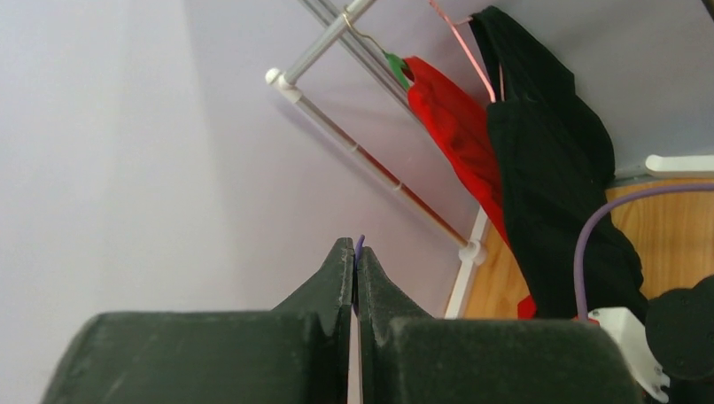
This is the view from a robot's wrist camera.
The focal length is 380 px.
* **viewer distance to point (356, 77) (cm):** 77.0
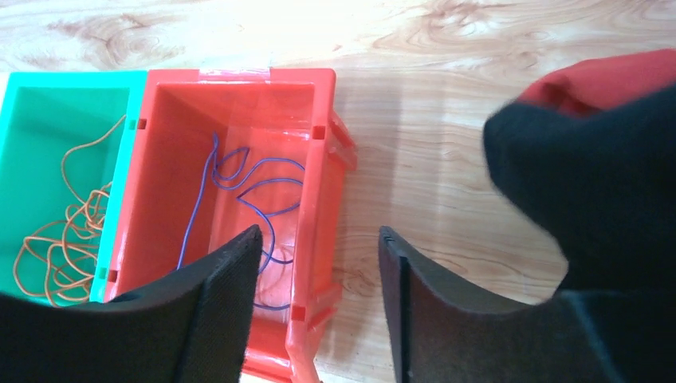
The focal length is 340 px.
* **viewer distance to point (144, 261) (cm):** 20.6
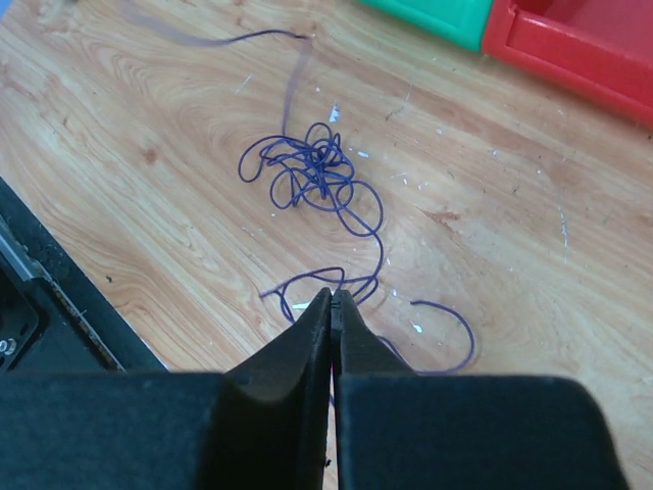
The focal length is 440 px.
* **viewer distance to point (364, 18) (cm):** 33.5
